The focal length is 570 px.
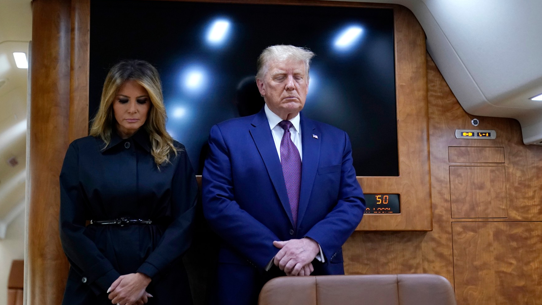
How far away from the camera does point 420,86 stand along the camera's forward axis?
148 inches

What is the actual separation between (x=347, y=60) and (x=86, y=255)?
2040mm

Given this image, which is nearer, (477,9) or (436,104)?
(477,9)

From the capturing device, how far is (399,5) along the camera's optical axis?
3.82 metres

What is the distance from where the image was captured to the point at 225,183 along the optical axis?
2981mm

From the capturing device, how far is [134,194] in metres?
2.85

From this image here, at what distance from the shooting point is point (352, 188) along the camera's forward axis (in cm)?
311

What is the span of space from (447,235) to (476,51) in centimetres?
119

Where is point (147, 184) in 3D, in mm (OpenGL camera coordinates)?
(-624, -160, -2876)

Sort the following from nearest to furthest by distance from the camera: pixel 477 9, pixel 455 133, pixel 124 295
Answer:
pixel 124 295 < pixel 477 9 < pixel 455 133

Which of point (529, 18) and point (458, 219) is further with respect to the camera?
point (458, 219)

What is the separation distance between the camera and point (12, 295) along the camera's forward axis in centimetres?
1132

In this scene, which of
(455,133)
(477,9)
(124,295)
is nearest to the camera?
(124,295)

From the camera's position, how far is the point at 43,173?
3.35 metres

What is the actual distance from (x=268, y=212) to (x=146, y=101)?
35.2 inches

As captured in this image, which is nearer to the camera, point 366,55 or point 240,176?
point 240,176

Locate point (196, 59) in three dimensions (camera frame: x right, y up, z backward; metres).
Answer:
(-0.46, 0.58, -3.56)

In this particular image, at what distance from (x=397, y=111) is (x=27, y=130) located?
7.73 ft

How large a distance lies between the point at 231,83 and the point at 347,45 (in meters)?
0.82

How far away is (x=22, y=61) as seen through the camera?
5.49 meters

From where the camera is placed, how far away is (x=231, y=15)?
12.0ft

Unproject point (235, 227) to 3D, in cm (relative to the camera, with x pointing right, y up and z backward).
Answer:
(-17, -36, -278)

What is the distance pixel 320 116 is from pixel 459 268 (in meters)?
1.33
